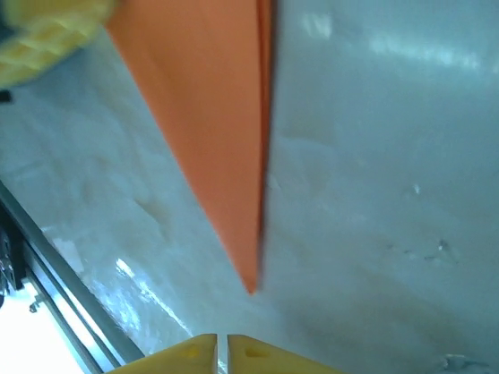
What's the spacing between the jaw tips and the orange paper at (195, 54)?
8.4 centimeters in a straight line.
